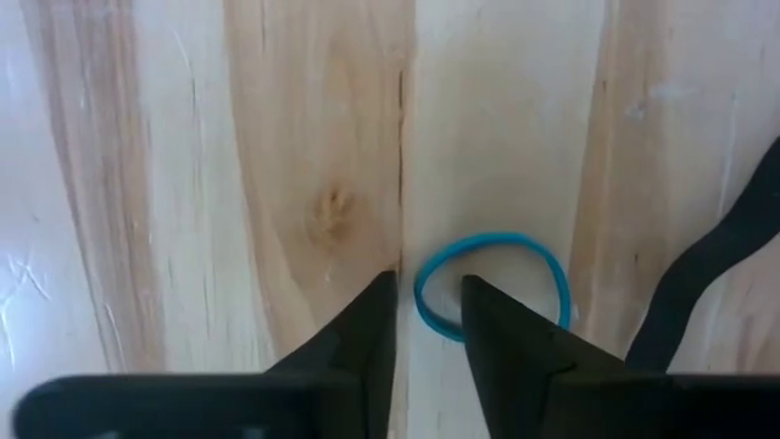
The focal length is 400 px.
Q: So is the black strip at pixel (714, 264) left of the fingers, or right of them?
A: Right!
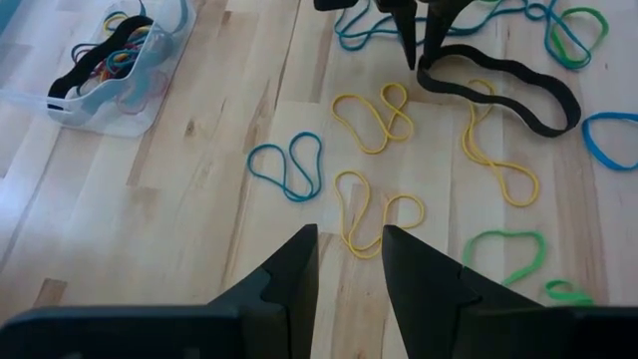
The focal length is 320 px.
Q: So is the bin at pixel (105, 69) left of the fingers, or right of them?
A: Left!
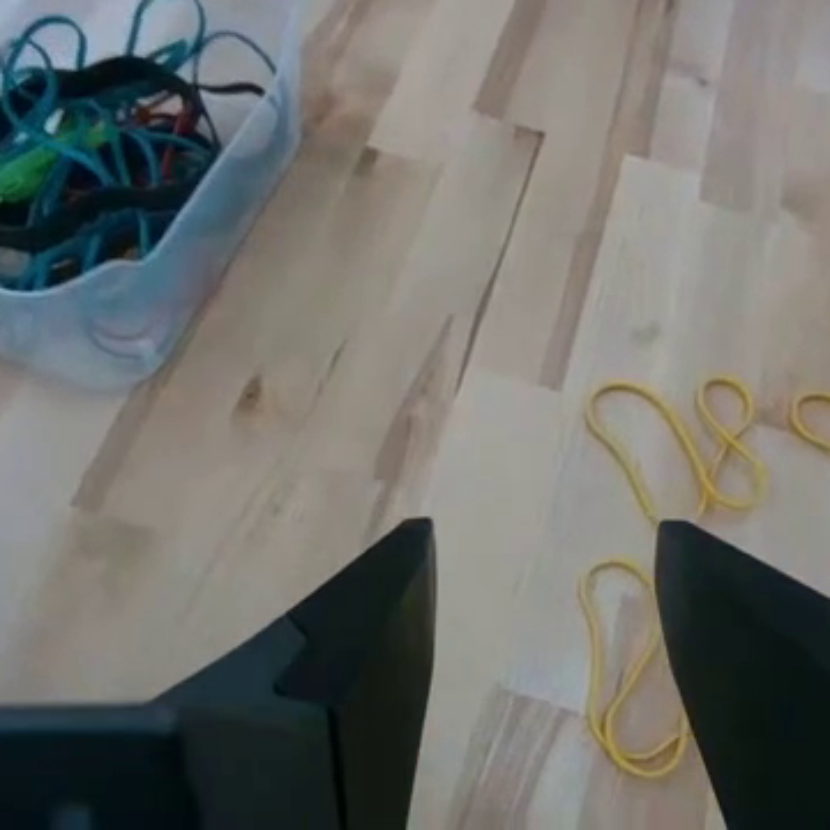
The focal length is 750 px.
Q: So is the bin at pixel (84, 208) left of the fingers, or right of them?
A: Left!
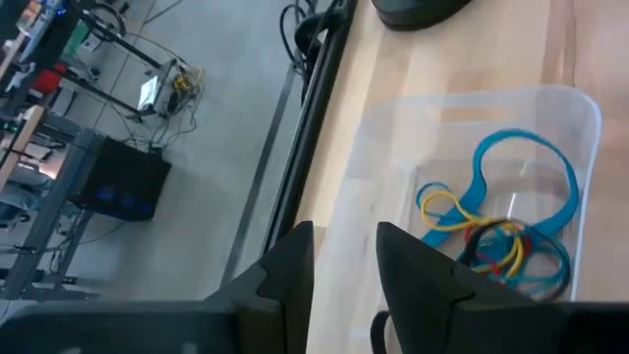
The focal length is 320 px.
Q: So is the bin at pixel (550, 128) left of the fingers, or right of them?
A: Right!
